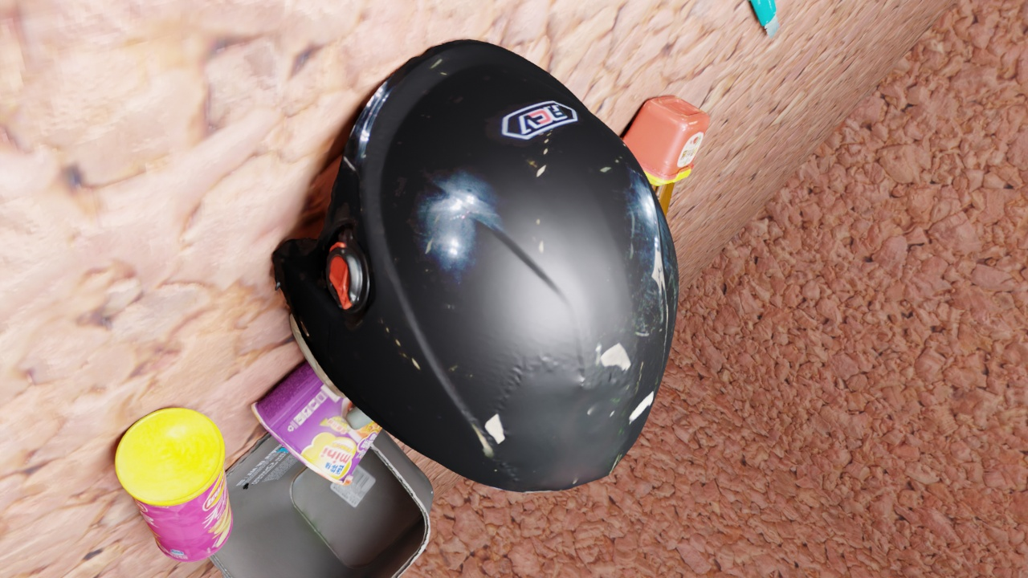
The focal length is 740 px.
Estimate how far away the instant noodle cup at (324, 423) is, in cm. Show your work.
Edges: (260, 398), (351, 480)
Real span ≈ 11.1 cm
Span in pixels = √((351 - 260)² + (480 - 398)²) = 122 px
Depth = focal length × real span / span in pixels = 740 × 11.1 / 122 = 67.3 cm
